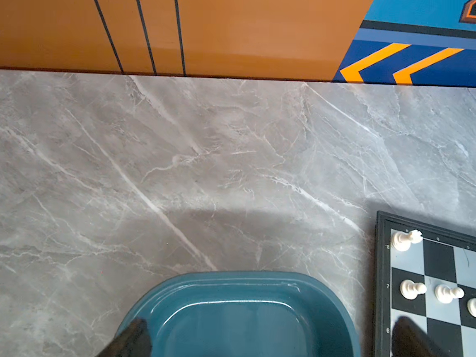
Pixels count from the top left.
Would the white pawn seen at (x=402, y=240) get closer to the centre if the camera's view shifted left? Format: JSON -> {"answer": "no"}
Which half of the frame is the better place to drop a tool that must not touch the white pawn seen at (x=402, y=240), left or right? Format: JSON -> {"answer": "left"}
